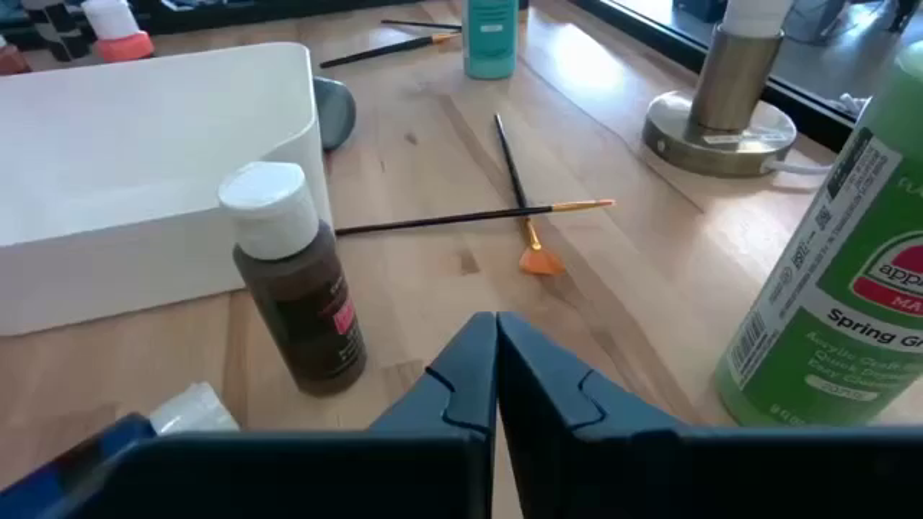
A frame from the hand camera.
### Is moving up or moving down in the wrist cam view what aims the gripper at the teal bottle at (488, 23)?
Looks like up.

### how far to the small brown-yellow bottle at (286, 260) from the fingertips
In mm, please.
The fingertips are 82 mm from the small brown-yellow bottle at (286, 260).

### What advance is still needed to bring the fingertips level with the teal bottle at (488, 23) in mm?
That'd be 348 mm.

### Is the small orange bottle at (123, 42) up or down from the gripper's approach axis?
In the end effector's frame, pointing straight at the small orange bottle at (123, 42) requires the gripper to move up.

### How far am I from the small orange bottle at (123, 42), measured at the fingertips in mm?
About 369 mm.

